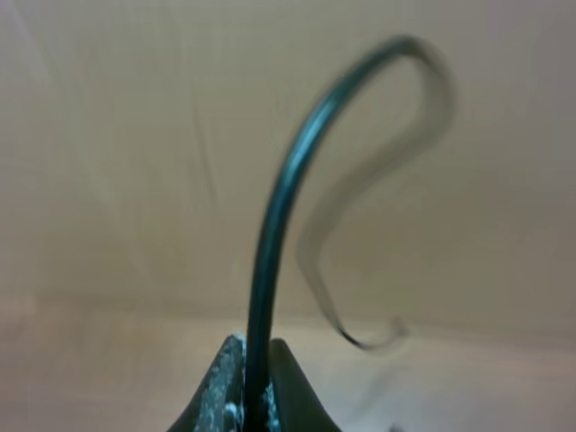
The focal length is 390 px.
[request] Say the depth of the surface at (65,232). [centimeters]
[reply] 52.5
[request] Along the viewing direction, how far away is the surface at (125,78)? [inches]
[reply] 13.5
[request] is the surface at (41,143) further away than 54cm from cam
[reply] No.
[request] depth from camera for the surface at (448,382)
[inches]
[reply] 21.0
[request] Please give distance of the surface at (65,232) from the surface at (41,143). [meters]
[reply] 0.160
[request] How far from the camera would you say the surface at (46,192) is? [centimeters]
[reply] 46.7
